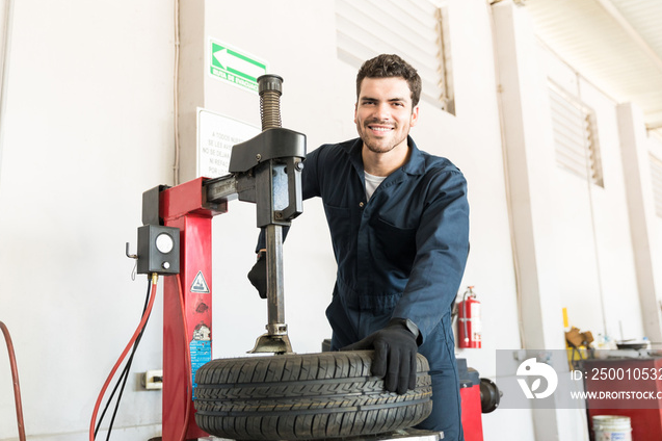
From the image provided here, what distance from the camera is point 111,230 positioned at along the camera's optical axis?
200cm

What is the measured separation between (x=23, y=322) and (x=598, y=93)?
21.2 feet

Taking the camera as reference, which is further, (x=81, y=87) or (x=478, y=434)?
(x=478, y=434)

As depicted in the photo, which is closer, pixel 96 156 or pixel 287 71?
pixel 96 156

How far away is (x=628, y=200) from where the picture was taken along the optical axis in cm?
686

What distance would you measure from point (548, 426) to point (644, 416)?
0.95 metres

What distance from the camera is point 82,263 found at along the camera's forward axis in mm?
1908

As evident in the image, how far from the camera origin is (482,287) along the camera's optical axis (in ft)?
12.6

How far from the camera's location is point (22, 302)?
174 centimetres

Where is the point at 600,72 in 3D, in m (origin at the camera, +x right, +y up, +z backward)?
(2.79, 1.53, -6.29)

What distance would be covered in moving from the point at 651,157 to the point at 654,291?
226cm

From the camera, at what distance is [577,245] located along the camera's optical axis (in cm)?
552

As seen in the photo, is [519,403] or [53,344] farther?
[519,403]

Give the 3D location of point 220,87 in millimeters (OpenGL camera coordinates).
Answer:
(-422, 507, -2326)

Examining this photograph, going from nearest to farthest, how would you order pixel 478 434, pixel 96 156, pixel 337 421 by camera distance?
pixel 337 421 → pixel 96 156 → pixel 478 434

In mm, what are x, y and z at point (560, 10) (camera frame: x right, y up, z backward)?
(1907, 1739, -5048)

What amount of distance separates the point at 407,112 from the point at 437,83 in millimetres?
2360

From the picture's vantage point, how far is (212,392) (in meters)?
1.18

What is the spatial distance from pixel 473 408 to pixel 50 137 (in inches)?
76.2

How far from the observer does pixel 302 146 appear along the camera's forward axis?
4.28 ft

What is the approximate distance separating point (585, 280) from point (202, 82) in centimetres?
445

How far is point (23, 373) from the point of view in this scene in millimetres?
1719

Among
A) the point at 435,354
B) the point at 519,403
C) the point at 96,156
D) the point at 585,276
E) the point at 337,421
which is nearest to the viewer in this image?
the point at 337,421
